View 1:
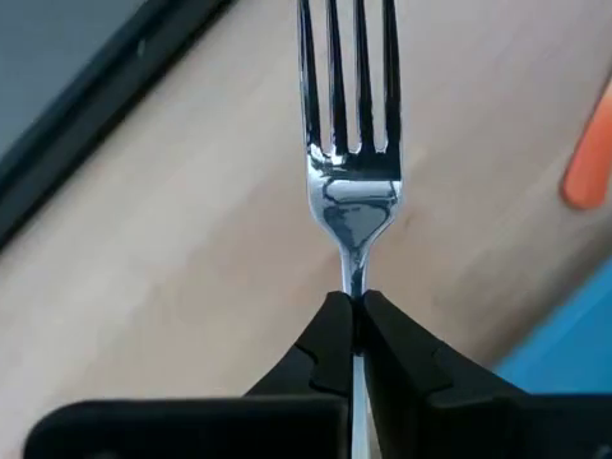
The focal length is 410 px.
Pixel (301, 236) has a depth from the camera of 19.0 centimetres.
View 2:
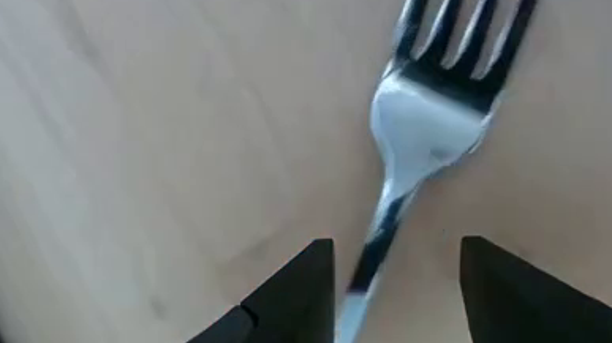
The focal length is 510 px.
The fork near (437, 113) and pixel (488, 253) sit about 3.0 centimetres from each other.
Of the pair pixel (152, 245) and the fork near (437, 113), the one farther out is pixel (152, 245).
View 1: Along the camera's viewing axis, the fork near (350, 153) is 10.3 centimetres out.
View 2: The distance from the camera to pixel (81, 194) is 12.6 centimetres.
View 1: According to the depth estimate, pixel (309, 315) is 19.1 centimetres from the camera.
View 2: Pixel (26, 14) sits 12.7 centimetres from the camera.
